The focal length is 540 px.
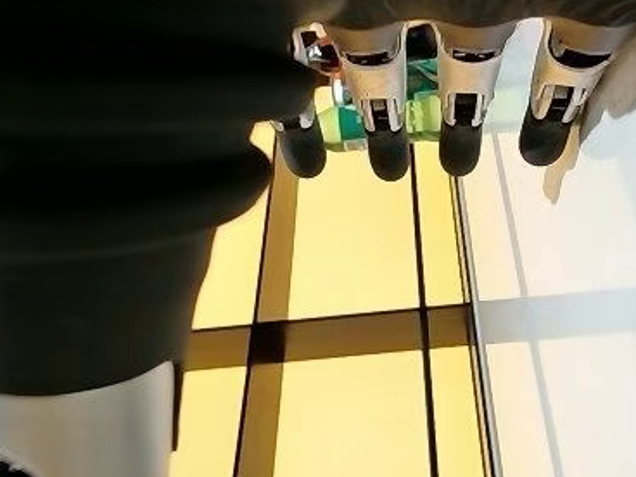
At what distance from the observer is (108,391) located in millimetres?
67

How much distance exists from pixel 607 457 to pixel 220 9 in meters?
0.160

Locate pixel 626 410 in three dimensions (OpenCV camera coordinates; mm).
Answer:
(83, 46, 135)

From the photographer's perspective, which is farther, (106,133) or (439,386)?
(439,386)

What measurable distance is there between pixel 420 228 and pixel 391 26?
616 mm

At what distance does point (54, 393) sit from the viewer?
6.4cm

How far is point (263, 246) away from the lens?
77.9 centimetres

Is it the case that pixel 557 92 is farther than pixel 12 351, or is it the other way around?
pixel 557 92

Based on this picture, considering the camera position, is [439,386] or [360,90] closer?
[360,90]

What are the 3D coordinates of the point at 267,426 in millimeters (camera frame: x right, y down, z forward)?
(-62, 221, 632)

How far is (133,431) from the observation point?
72 millimetres

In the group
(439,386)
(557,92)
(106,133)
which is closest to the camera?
(106,133)

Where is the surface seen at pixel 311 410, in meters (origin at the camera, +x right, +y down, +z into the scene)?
(-0.009, 0.203, 0.632)

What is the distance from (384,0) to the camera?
0.291ft

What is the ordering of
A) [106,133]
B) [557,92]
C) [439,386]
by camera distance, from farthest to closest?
[439,386]
[557,92]
[106,133]

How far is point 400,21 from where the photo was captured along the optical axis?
10.2 cm

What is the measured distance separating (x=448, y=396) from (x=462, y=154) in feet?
1.653

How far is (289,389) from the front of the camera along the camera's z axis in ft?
2.142

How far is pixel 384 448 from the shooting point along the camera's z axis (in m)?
0.585

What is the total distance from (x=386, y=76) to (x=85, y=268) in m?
0.090

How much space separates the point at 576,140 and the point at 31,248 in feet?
0.468

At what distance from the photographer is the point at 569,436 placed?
18.8cm

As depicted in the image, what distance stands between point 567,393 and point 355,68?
0.140 m
